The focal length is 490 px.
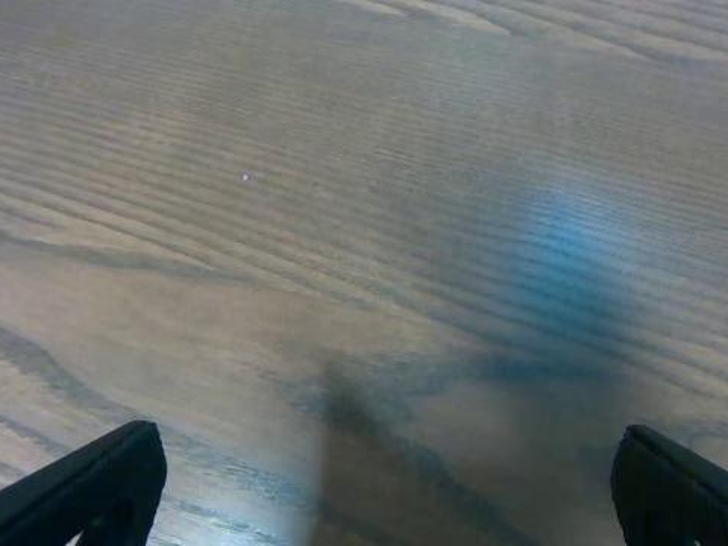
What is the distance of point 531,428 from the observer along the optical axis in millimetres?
179

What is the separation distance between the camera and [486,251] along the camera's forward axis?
21.2cm

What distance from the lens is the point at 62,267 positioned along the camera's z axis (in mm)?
222

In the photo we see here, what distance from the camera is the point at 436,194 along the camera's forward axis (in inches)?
8.92

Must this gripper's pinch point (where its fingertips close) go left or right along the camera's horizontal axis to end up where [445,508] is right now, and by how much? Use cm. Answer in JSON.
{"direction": "right", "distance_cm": 2.5}

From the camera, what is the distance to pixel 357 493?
0.569ft

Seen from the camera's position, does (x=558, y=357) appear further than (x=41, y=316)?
No

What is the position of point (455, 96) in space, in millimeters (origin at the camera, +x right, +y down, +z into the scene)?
(48, -91, 253)

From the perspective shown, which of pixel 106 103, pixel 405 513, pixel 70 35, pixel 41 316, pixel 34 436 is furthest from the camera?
pixel 70 35

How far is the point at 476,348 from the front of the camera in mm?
194

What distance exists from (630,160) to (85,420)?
26.1 cm

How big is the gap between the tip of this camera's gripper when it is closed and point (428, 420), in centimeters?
9.2

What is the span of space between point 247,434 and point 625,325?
15.4cm

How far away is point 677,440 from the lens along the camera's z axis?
17.3cm

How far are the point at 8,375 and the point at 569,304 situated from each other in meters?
0.229

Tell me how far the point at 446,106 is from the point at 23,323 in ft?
0.713

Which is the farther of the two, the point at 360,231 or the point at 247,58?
the point at 247,58

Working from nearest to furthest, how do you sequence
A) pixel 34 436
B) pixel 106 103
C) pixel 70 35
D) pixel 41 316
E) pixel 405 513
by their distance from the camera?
pixel 405 513 < pixel 34 436 < pixel 41 316 < pixel 106 103 < pixel 70 35

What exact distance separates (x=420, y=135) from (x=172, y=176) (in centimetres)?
12.2

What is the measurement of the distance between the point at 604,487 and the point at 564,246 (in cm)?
9.7

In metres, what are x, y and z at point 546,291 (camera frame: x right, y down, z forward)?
(0.076, 0.008, 0.202)

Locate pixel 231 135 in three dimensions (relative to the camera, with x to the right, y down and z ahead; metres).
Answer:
(-0.066, -0.069, 0.250)

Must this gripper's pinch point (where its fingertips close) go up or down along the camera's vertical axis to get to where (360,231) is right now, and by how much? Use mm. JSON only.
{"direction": "up", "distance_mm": 53}

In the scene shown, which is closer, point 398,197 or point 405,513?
point 405,513

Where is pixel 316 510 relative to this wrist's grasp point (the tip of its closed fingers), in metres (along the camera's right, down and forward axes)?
(-0.019, 0.049, 0.077)

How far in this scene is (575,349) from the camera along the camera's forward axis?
19.0cm

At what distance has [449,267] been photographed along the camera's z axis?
20.9 cm
